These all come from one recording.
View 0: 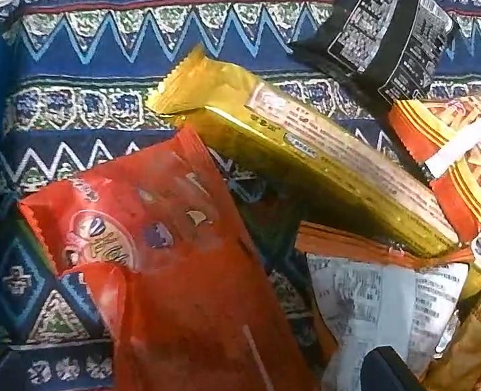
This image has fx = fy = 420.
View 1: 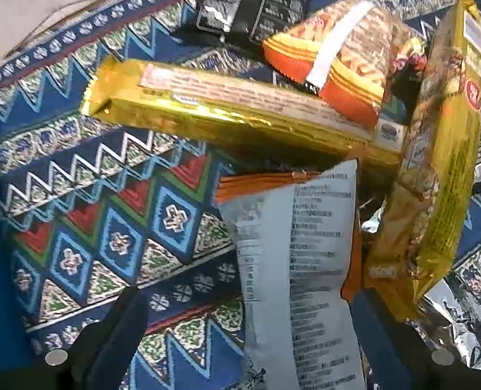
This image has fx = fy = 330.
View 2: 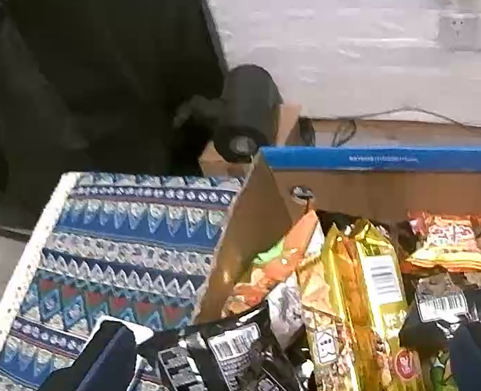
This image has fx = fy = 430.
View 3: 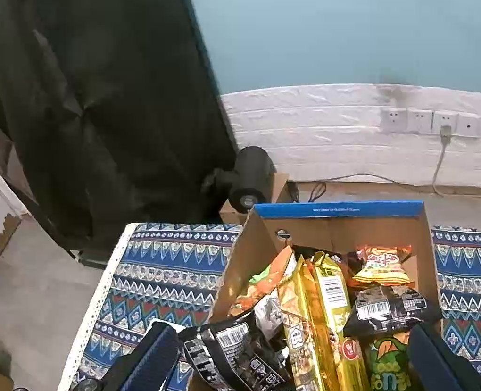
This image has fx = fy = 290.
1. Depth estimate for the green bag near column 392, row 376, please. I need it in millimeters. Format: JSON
{"answer_mm": 212}
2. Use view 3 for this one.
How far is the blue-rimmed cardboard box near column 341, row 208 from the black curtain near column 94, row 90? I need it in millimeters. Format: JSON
{"answer_mm": 500}
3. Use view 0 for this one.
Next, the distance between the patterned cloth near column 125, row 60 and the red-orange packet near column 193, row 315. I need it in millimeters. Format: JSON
{"answer_mm": 145}
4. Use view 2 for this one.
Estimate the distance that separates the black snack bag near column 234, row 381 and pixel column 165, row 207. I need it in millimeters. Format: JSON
{"answer_mm": 303}
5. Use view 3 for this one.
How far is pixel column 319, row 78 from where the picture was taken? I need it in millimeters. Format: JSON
{"answer_mm": 797}
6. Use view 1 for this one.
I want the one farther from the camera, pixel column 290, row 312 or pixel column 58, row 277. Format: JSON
{"answer": "pixel column 58, row 277"}
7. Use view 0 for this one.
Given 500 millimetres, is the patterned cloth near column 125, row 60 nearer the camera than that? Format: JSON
{"answer": true}
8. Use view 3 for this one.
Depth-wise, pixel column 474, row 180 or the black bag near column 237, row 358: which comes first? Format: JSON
{"answer": "black bag near column 237, row 358"}
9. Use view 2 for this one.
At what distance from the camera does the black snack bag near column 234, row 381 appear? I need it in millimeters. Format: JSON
{"answer_mm": 230}
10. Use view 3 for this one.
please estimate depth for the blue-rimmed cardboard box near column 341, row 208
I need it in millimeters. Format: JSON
{"answer_mm": 343}
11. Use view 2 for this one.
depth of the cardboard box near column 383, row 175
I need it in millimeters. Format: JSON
{"answer_mm": 358}
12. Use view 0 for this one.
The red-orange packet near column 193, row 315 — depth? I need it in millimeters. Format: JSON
{"answer_mm": 143}
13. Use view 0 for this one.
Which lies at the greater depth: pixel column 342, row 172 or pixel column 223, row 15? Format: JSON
{"answer": "pixel column 223, row 15"}
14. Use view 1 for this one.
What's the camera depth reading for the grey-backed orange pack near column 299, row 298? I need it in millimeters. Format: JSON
{"answer_mm": 126}
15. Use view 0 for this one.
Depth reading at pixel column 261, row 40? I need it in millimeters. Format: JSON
{"answer_mm": 231}
